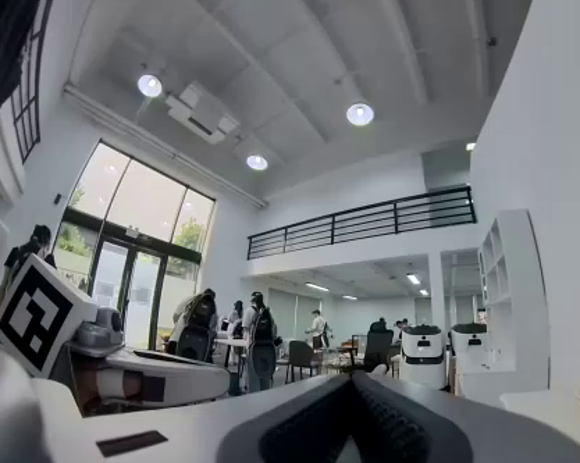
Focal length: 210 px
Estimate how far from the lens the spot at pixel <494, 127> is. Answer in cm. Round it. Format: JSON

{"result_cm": 131}

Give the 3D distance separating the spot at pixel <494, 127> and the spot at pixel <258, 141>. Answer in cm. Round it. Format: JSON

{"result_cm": 520}

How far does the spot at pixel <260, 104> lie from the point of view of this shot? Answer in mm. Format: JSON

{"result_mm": 4672}

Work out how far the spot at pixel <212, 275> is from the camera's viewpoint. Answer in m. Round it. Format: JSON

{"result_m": 5.36}

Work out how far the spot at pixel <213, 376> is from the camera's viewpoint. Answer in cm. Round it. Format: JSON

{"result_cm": 15}

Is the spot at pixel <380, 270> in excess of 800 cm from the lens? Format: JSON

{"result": false}

